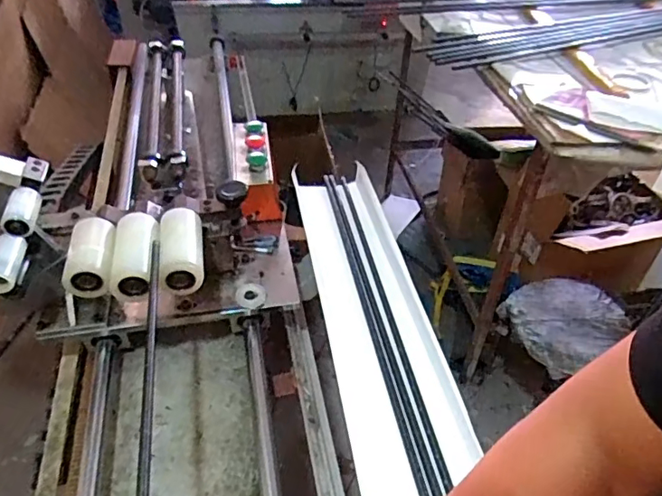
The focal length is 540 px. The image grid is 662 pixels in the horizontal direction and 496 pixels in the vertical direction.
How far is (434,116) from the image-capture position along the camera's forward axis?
1995 millimetres

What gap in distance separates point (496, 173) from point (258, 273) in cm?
116.9

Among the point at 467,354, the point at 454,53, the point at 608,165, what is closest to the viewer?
the point at 608,165

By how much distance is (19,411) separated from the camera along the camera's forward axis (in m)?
1.568

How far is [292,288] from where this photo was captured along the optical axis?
0.901 meters

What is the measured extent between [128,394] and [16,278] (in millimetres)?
263

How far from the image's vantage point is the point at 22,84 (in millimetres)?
2102

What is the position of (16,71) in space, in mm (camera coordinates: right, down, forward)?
(-1176, -661, 2084)

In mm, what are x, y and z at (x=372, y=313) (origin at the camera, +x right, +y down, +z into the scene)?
(65, 102, 848)

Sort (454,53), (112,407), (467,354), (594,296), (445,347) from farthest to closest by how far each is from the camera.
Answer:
(445,347) > (467,354) > (594,296) > (454,53) > (112,407)

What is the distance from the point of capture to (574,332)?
4.190 feet

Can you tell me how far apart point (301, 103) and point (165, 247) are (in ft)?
7.478

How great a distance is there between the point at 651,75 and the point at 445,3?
1.803ft

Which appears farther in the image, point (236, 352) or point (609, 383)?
point (236, 352)

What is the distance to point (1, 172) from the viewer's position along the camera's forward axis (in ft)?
2.307

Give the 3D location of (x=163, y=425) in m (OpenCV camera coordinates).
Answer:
(-0.250, 0.267, 0.819)

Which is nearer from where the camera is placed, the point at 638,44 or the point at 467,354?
the point at 638,44

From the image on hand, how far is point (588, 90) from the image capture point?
1.071 meters

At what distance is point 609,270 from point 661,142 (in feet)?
2.580

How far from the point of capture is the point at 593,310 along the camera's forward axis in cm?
132.1

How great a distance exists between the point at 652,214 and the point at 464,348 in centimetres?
78.2

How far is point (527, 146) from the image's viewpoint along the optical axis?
6.204ft
